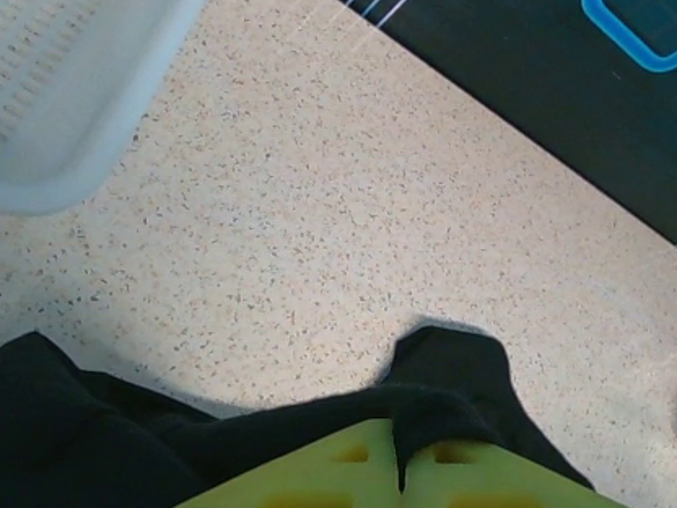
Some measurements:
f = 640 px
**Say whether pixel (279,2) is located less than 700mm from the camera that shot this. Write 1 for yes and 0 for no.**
1

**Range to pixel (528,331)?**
561mm

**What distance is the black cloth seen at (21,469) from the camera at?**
278mm

